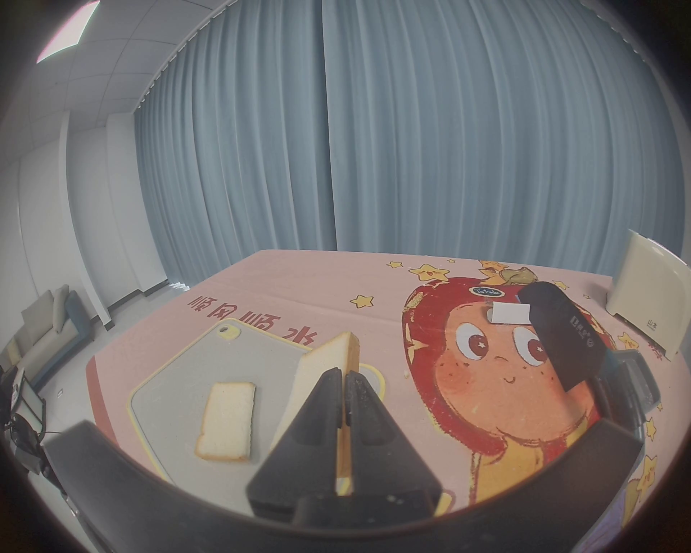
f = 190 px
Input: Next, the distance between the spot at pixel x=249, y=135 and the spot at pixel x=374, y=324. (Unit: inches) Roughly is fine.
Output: I get 54 in.
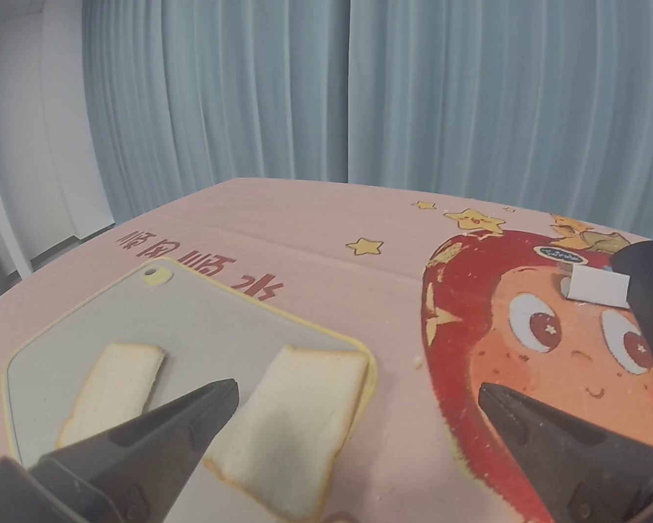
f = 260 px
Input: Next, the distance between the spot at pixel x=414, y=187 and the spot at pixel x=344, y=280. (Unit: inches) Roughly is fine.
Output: I get 31 in.
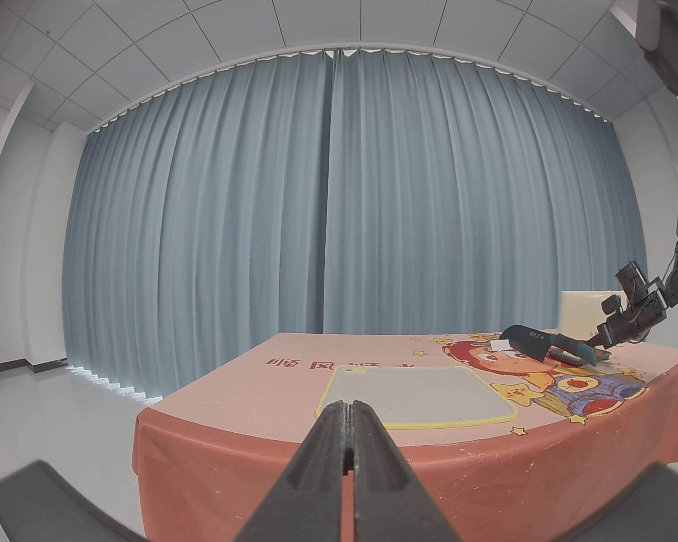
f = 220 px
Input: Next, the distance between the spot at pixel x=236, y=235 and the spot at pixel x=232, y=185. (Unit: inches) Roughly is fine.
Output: I get 13 in.
